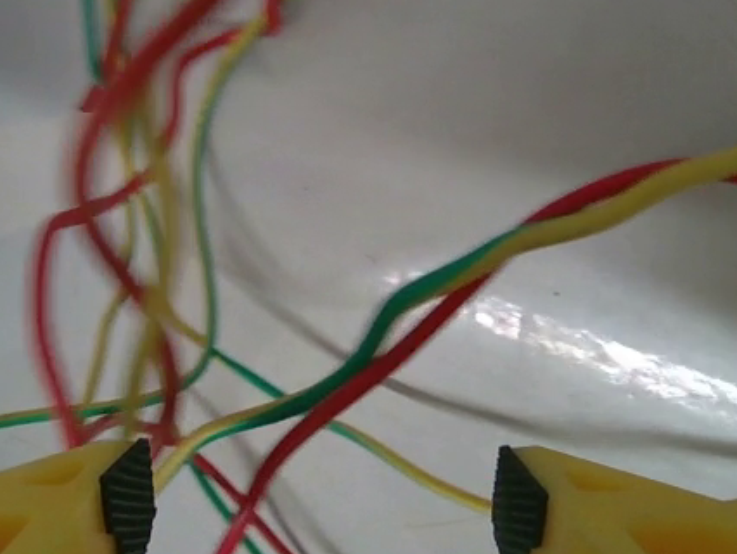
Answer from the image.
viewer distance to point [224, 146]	16.3 centimeters
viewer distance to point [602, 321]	12.5 centimeters
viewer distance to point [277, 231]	16.2 centimeters
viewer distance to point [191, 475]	21.2 centimeters
